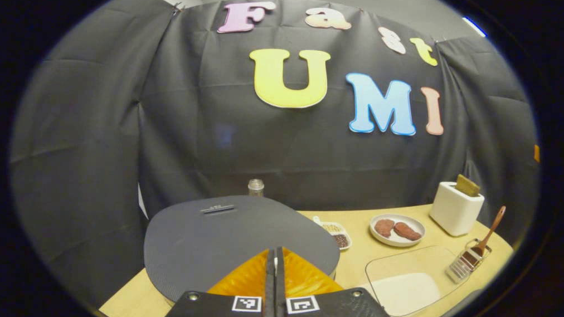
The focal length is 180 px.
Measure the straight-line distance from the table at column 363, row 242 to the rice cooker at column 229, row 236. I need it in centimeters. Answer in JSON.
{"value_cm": 43.9}

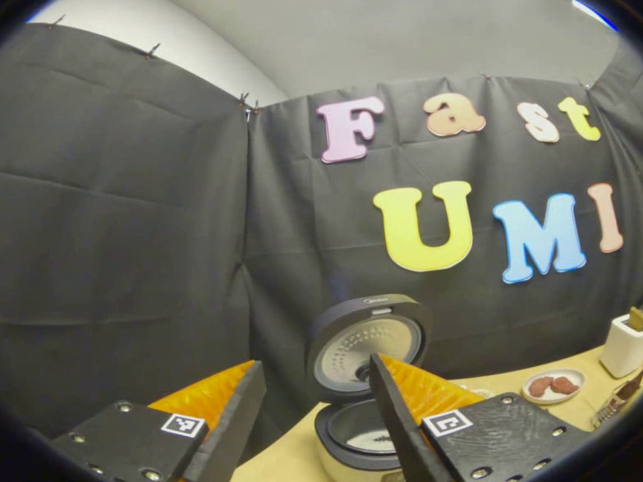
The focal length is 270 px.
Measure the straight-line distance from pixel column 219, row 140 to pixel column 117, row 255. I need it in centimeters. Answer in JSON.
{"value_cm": 75.2}

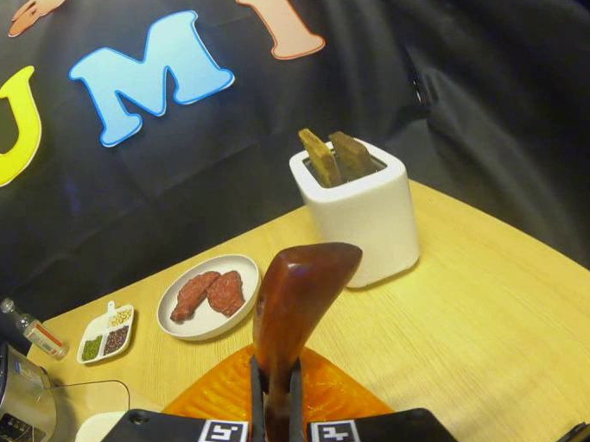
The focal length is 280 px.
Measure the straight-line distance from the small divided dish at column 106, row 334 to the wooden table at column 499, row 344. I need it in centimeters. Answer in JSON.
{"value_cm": 63.3}

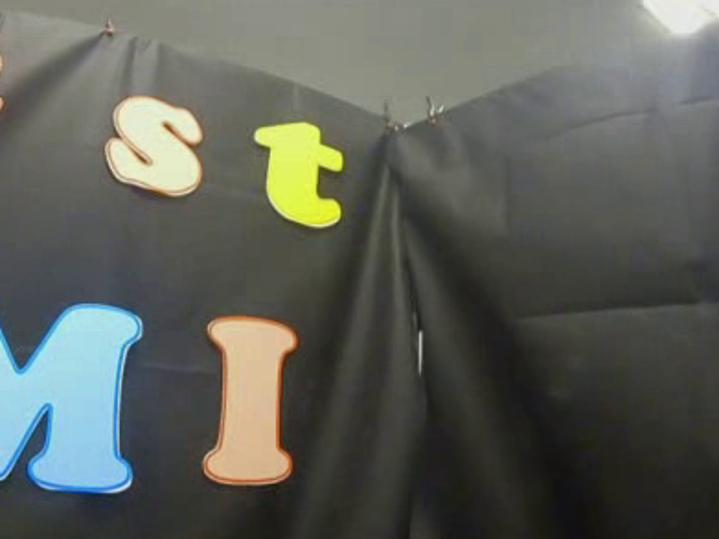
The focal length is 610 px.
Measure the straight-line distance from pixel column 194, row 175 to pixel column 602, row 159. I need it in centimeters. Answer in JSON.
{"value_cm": 75.1}

